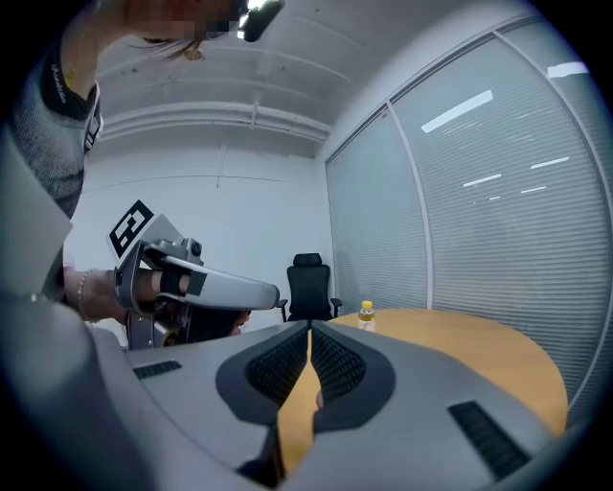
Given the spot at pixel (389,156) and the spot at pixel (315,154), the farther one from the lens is the spot at pixel (315,154).
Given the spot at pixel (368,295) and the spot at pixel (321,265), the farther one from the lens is the spot at pixel (321,265).
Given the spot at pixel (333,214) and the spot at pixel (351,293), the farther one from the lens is the spot at pixel (333,214).
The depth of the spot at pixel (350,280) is 1.49 metres.
